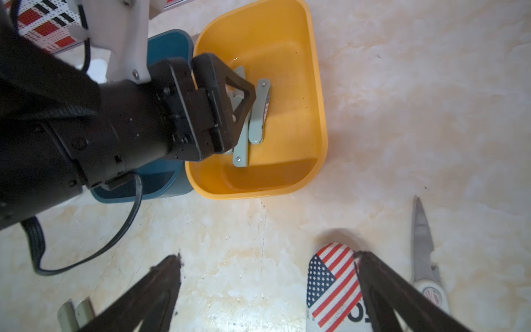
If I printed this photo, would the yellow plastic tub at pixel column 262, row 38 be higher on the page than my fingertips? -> yes
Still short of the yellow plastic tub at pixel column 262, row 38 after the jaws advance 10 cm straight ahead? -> yes
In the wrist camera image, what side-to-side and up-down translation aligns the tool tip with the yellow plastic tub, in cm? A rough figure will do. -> left 1, up 12
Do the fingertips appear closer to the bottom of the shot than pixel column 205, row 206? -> yes
